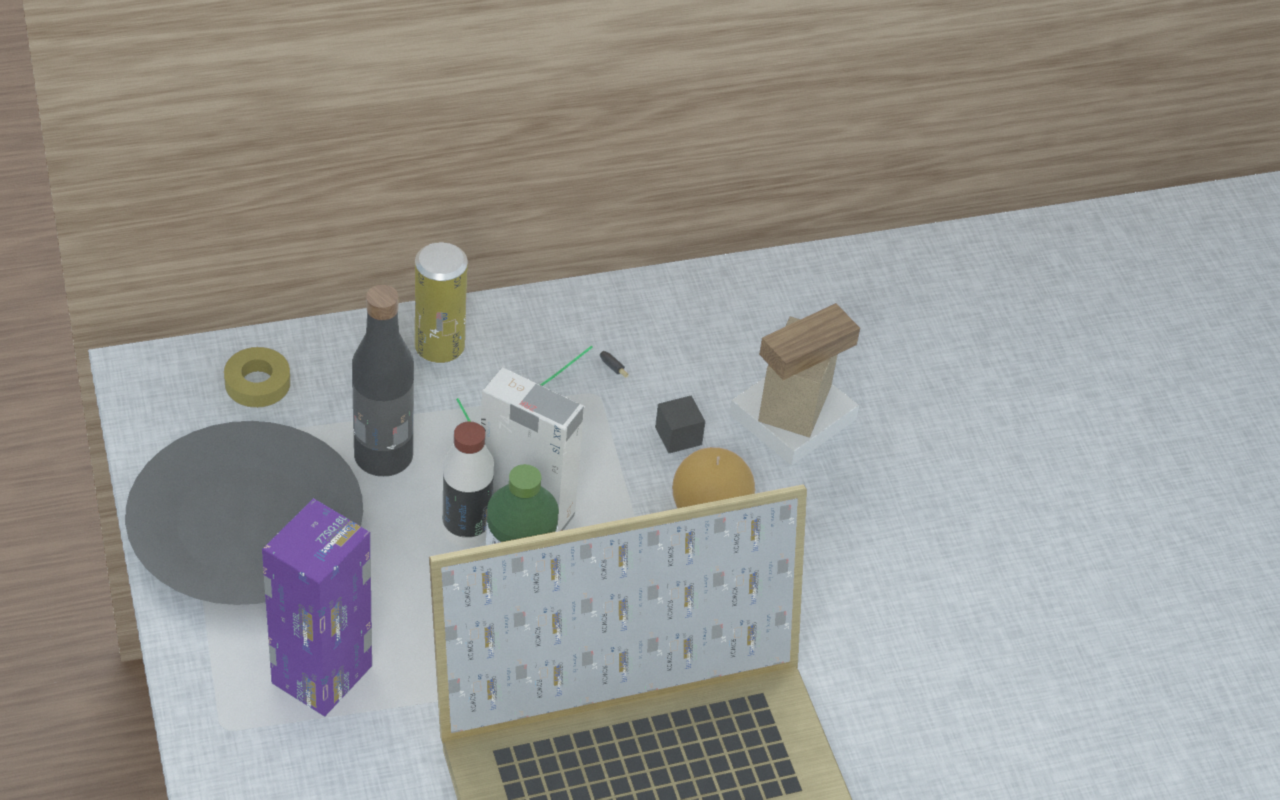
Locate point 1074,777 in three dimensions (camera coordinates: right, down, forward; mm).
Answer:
(405, 352, 2263)

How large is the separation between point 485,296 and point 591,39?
0.314 metres

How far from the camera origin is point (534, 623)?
217.7 centimetres

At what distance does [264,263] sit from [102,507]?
44.8 cm

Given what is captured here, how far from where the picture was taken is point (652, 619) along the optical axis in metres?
2.218

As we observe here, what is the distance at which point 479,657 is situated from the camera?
218.0 cm

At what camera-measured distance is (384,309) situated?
2279mm

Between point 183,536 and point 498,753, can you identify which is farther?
point 183,536

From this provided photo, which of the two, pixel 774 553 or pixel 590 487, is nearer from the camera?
pixel 774 553

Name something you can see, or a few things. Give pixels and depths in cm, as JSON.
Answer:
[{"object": "laptop", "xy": [633, 660], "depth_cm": 223.9}, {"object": "plug", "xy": [613, 363], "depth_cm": 255.0}]

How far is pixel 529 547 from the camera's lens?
2.126 metres

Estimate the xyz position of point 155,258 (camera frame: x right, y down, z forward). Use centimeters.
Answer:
(-54.8, -16.0, 274.5)

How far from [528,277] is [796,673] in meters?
0.806

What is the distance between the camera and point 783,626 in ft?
7.459

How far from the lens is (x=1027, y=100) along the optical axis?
2.948 meters

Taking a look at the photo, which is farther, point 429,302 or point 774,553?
point 429,302

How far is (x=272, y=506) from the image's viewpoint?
7.872 feet

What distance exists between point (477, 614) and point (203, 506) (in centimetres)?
38.5
